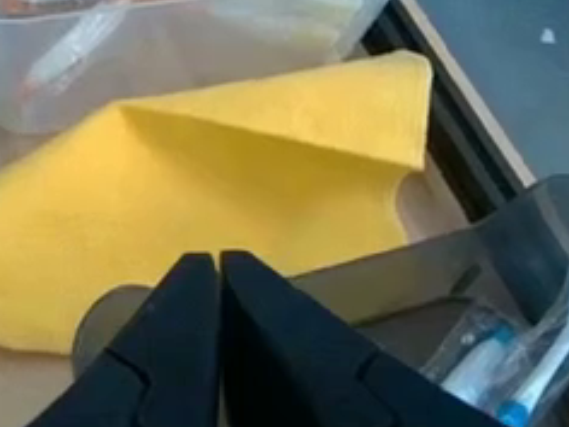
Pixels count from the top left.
Which sits in front relative to the camera, pixel column 538, row 95 or pixel column 264, row 88? pixel column 264, row 88
What's the z-distance of pixel column 459, row 300 from the camera in meters? 0.344 m
Compute the depth of pixel column 468, row 254 in camera coordinates. Measure in meters. 0.333 m
distance from pixel column 63, row 92 to pixel column 264, row 88 in meters? 0.088 m
Tell me if pixel column 63, row 92 is beyond 0.8 m from the camera. nope
Can you estimate how far pixel column 459, row 300 is from pixel column 242, row 158 in meters? 0.108 m
What's the distance to pixel column 331, row 273 from the camera position in meters? 0.299 m
